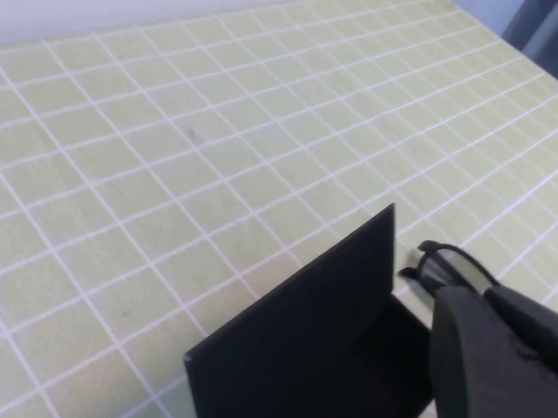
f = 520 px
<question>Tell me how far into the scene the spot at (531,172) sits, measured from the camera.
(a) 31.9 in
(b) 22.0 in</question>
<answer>b</answer>
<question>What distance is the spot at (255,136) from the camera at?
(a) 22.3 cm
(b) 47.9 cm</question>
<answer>b</answer>
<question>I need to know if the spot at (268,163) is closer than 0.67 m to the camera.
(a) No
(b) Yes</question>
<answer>b</answer>
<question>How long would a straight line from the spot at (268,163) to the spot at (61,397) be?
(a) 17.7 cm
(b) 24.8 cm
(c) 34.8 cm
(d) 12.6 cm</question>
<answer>b</answer>
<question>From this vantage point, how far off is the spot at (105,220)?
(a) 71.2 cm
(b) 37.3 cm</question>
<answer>b</answer>
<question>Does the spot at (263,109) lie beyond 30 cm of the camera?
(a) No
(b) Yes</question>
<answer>b</answer>
